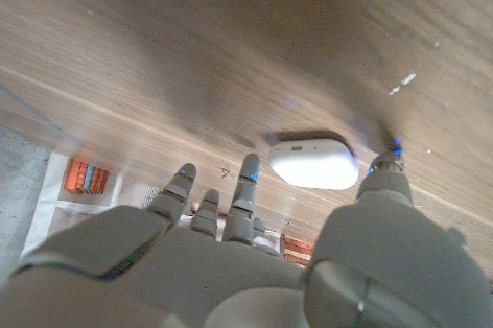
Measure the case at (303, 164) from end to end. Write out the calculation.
Actual span ≈ 5.8 cm
Edge pixels: (270, 164), (356, 164)
Span in pixels = 356 - 270 = 86 px
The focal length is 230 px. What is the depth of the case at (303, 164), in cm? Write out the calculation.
Depth = focal length · actual span / span in pixels = 230 · 5.8 / 86 = 15.5 cm
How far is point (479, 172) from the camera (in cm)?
13.5
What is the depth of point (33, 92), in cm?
24.3
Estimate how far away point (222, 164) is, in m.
0.27
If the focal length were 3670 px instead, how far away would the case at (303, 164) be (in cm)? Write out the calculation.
Depth = focal length · actual span / span in pixels = 3670 · 5.8 / 86 = 247.5 cm
